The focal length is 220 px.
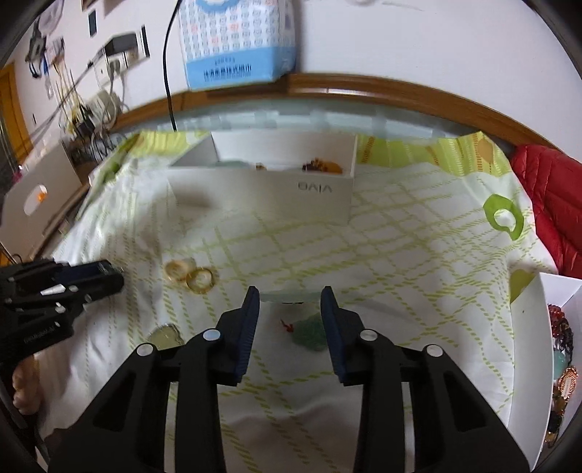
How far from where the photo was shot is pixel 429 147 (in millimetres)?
234

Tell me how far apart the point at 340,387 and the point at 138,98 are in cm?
64.4

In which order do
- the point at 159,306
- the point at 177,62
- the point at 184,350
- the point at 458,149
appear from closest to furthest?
1. the point at 184,350
2. the point at 159,306
3. the point at 458,149
4. the point at 177,62

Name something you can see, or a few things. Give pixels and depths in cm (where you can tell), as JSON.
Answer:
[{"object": "red jacket", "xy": [553, 204]}, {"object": "gourd pendant", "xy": [165, 334], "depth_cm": 12.5}, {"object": "red cord", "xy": [288, 327]}, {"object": "rings", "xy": [191, 275]}]

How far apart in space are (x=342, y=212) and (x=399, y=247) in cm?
5.4

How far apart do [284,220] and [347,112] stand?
22.4 cm

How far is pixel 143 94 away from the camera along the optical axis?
0.363 m

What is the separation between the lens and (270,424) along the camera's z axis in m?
0.086

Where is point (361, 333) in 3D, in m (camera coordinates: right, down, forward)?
(0.027, 0.036, 0.076)

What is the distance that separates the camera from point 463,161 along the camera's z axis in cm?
21.2

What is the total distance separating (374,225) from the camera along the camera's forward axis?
0.178 metres

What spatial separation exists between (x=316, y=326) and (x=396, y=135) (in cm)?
29.8

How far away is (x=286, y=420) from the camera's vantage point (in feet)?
0.287

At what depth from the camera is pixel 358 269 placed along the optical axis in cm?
15.1

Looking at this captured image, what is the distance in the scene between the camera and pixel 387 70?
228 millimetres

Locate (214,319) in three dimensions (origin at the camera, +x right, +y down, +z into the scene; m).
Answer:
(-0.049, 0.053, 0.134)

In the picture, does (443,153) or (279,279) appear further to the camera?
(443,153)

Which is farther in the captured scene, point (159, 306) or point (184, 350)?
point (159, 306)
